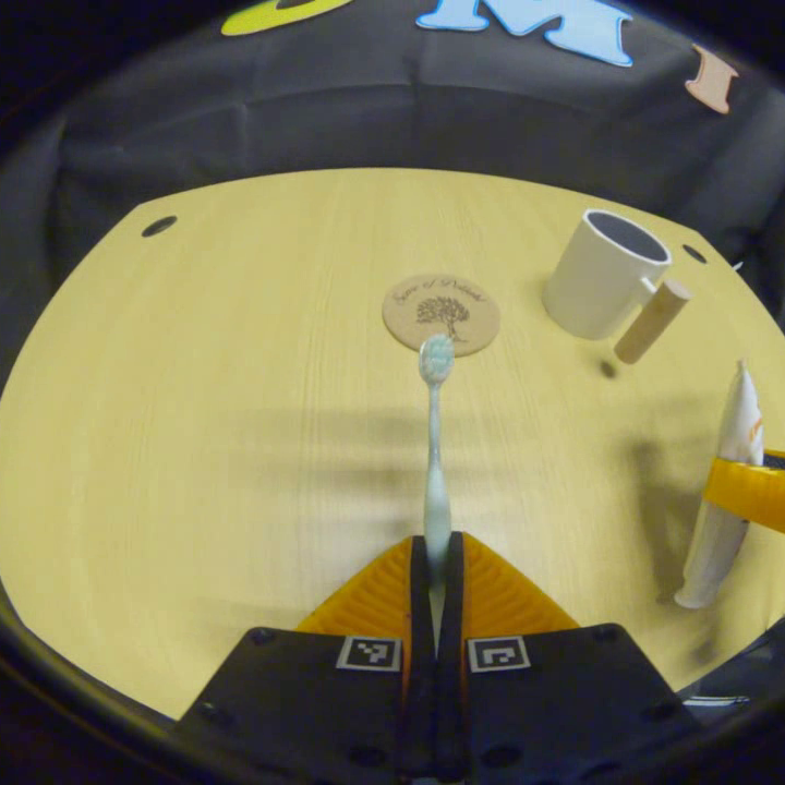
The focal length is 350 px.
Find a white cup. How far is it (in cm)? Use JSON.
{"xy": [614, 263], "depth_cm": 21.3}
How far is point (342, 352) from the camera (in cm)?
23.5
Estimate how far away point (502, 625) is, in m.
0.077
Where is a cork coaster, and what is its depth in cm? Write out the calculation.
Pixel: (434, 303)
Endpoints: (383, 304), (498, 322)
Size in pixels = sqrt((498 - 383)^2 + (322 - 304)^2) = 116 px
True size ≈ 9.3 cm
Depth = focal length * true size / size in pixels = 350 * 9.3 / 116 = 28.1 cm
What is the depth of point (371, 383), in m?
0.226
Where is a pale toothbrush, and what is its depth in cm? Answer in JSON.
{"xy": [434, 355], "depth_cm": 14.7}
